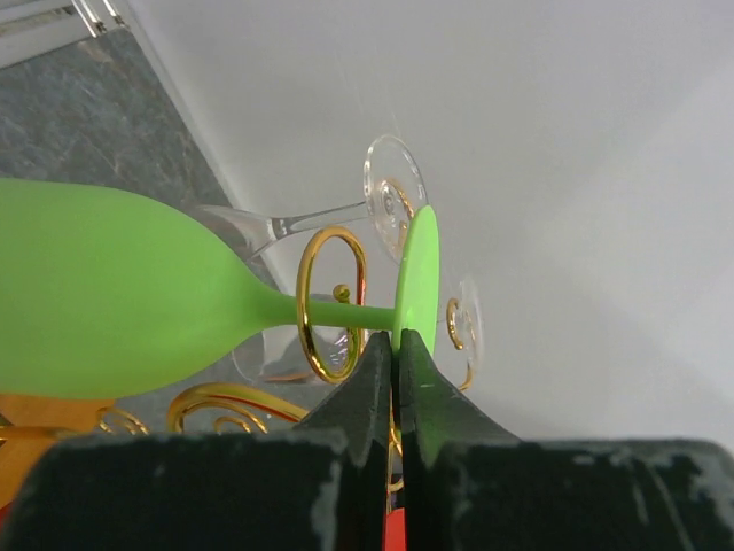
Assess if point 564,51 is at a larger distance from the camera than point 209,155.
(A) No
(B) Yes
A
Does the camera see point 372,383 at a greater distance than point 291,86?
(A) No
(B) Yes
A
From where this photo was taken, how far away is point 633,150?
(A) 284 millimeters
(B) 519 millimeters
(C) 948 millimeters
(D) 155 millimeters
B
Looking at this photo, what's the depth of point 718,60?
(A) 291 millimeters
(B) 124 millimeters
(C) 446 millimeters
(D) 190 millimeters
C
